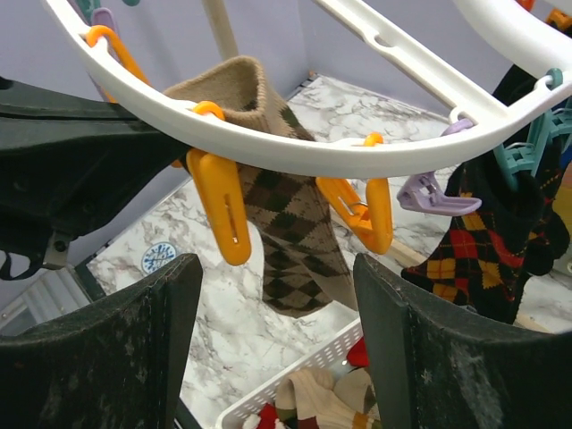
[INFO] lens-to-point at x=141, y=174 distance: 16.8 centimeters
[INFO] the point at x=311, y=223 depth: 19.4 centimeters
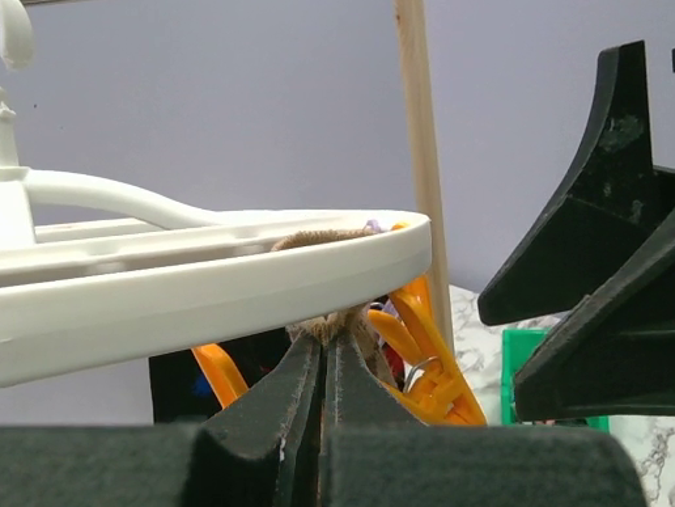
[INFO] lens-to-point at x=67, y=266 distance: 19.6 centimeters
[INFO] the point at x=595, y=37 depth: 70.1 centimeters
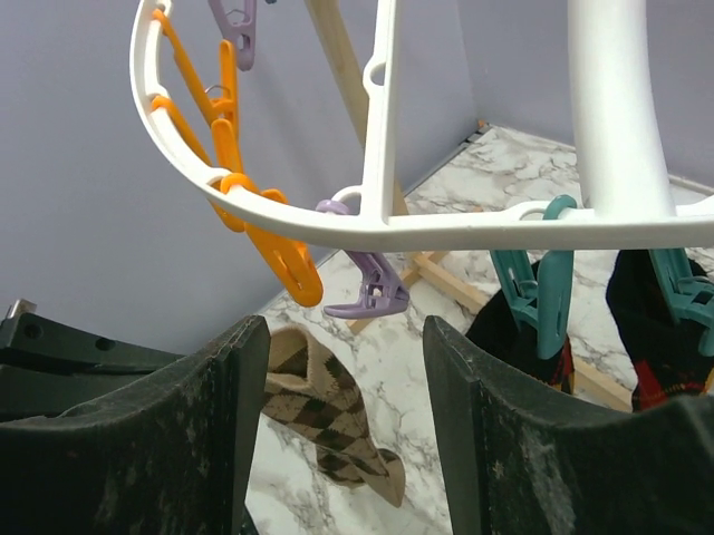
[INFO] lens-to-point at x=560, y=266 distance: 14.6 centimeters
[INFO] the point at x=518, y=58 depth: 70.1 centimeters
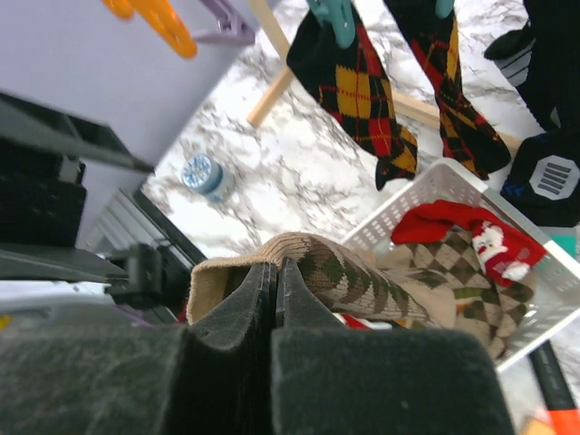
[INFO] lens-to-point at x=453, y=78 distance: 24.4 centimeters
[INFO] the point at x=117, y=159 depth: 16.6 centimeters
